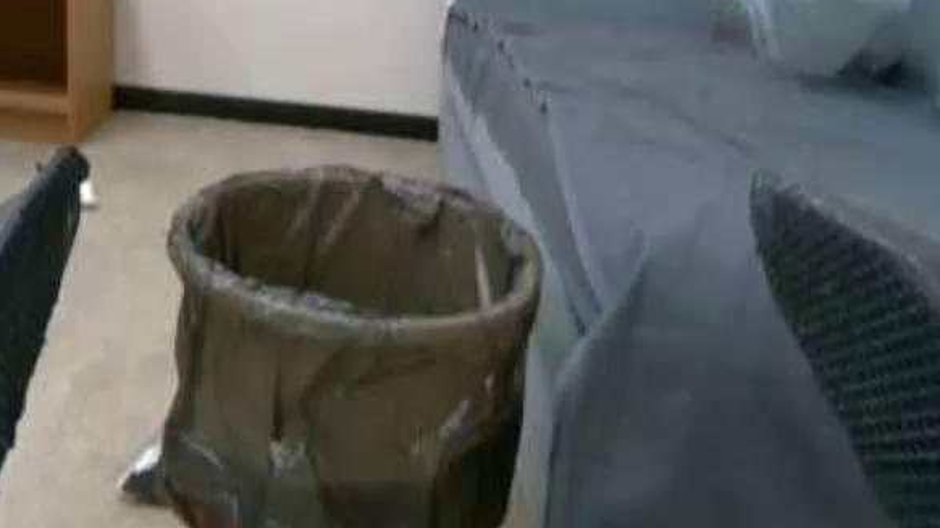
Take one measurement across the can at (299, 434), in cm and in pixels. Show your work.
Real span ≈ 22.2 cm
Opposite edges: (164, 430), (518, 443)
Span in the image = sqrt((518 - 164)^2 + (443 - 430)^2) = 354 px
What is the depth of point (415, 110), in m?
1.92
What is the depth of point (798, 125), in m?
0.80
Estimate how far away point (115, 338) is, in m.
0.97
